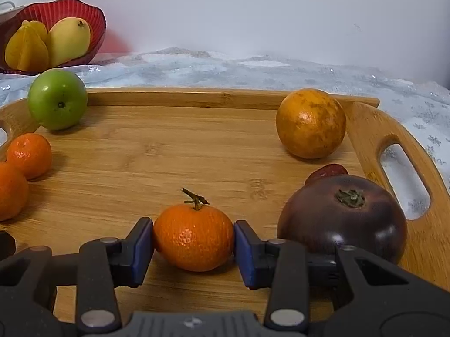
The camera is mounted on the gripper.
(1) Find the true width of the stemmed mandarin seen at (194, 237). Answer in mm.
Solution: Around 36 mm.
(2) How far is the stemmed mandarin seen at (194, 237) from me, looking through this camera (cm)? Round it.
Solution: Around 13 cm.
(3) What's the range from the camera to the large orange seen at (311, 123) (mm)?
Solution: Around 211 mm.
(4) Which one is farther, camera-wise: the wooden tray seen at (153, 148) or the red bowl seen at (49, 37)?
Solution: The red bowl.
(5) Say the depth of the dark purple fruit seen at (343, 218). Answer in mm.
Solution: Around 126 mm.
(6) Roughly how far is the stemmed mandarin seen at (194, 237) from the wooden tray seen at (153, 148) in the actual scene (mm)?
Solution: Around 142 mm.
